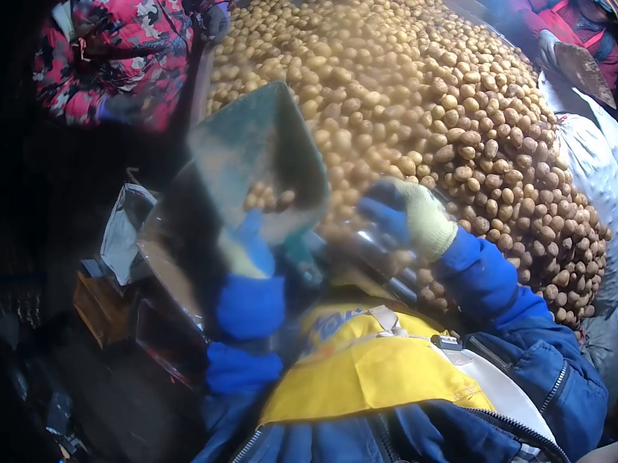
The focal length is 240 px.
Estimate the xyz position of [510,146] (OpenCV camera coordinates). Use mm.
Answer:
(376, -166, 307)

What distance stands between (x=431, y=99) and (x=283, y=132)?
1.037 ft

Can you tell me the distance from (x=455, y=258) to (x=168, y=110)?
80.9 cm

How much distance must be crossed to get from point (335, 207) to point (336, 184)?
42 millimetres

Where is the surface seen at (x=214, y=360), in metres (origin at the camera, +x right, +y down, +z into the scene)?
(-0.144, 0.187, 0.293)

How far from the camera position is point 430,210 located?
0.266 metres

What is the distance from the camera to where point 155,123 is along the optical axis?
22.17 inches

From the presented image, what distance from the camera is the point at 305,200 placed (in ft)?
1.290

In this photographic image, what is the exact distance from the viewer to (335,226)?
43.2 cm

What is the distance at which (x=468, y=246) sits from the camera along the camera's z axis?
0.808 feet

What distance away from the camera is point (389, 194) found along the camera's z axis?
296 mm

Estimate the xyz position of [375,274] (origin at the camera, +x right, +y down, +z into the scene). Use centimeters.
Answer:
(12.4, 8.2, 42.9)

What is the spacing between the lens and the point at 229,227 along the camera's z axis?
368 mm

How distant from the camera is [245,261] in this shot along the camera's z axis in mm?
338

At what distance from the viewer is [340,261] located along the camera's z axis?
1.425ft
